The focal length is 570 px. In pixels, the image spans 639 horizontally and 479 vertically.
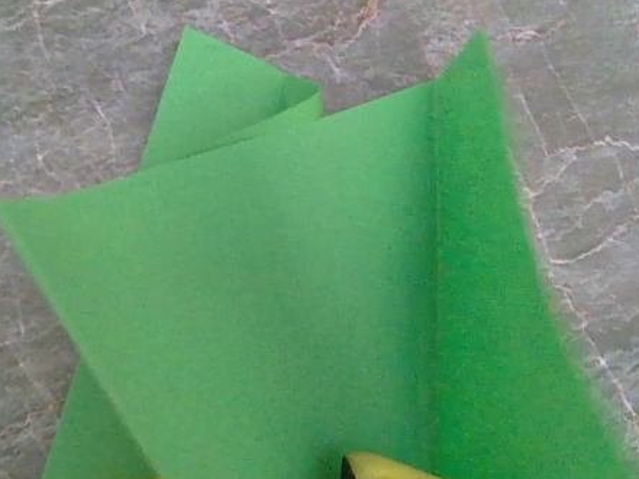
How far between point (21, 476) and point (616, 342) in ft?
0.365

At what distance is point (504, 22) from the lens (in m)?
0.112

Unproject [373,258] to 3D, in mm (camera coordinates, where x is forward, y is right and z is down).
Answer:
(97, 9, 3)

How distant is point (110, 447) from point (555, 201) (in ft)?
0.300

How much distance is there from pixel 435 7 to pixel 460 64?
0.036 feet

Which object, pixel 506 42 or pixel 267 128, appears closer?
pixel 267 128

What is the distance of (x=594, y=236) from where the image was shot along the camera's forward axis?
0.115 metres

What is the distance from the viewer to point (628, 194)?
0.118 m

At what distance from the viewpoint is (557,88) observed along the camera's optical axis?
0.114 m

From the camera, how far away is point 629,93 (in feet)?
0.392

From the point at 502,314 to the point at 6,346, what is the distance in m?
0.082

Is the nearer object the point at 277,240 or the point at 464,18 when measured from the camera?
the point at 277,240

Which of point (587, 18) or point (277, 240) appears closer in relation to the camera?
point (277, 240)

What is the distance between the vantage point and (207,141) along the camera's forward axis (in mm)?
92

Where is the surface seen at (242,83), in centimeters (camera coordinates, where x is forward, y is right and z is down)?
(9.5, -1.3, -2.6)

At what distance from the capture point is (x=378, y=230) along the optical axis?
98mm

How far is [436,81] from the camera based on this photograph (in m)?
0.107

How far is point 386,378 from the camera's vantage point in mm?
96

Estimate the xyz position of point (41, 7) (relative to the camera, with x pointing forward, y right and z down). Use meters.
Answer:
(0.088, -0.043, -0.036)

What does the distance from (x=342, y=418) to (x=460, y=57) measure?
0.068 meters
